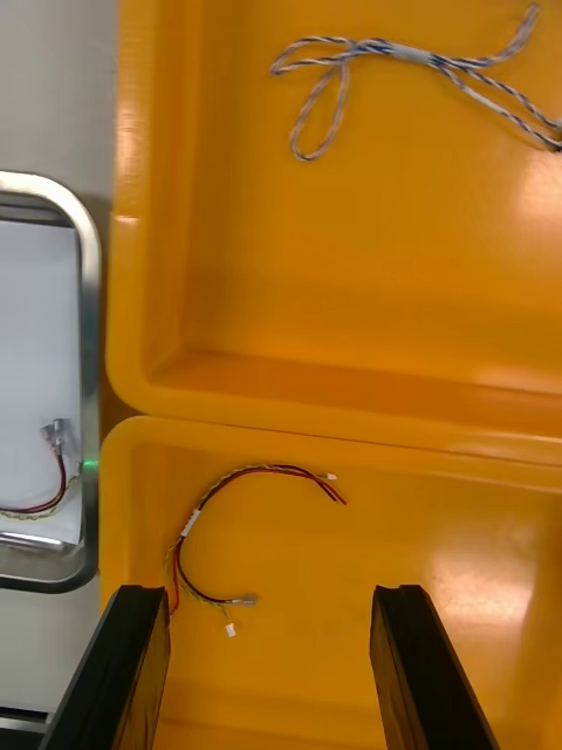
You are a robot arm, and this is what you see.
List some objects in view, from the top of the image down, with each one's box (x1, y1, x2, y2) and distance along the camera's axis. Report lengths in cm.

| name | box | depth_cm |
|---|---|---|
| orange plastic bin | [108, 0, 562, 463] | 26.8 |
| blue white twisted cable | [270, 4, 562, 162] | 24.0 |
| metal tray | [0, 171, 101, 593] | 30.9 |
| white paper sheet | [0, 221, 81, 543] | 28.0 |
| orange plastic bin | [101, 417, 562, 750] | 31.0 |
| red black wire harness | [0, 420, 77, 520] | 30.3 |
| red black wire harness | [166, 464, 347, 620] | 32.5 |

